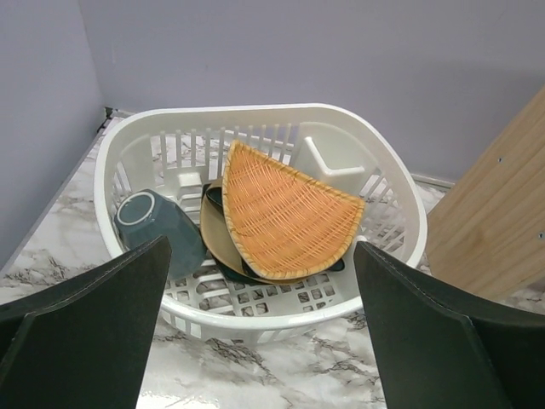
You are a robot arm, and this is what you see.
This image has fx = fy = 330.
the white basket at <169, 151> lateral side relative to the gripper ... Left
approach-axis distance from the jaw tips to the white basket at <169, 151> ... 32cm
